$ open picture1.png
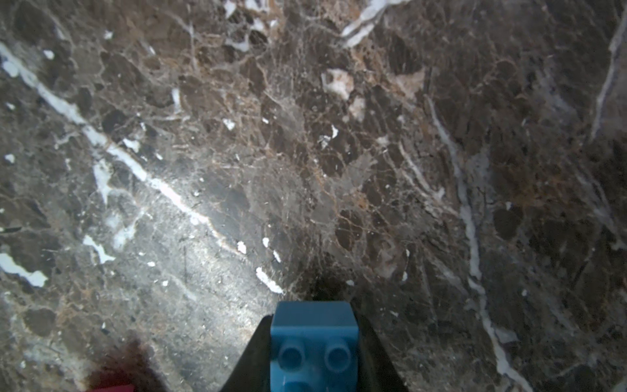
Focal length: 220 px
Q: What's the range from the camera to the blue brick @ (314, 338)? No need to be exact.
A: Around 78 mm
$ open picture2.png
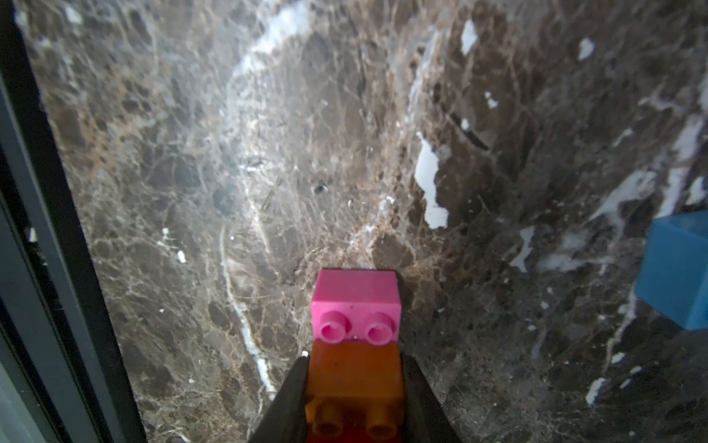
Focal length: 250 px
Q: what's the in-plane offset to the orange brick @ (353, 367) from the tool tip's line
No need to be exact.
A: 0 mm right; 13 mm up
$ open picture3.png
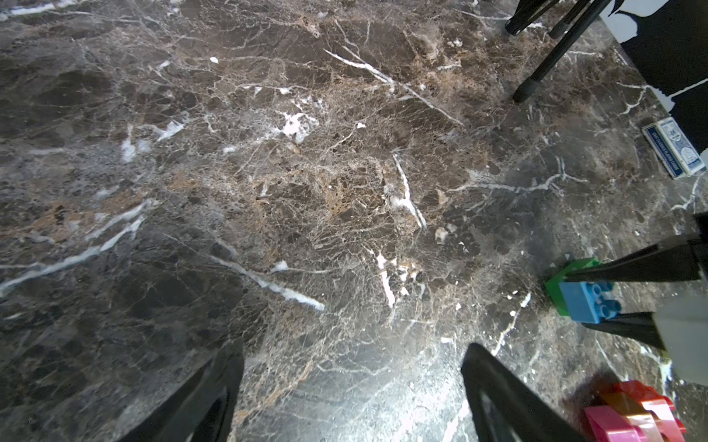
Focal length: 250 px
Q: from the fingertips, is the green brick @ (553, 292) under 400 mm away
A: Yes
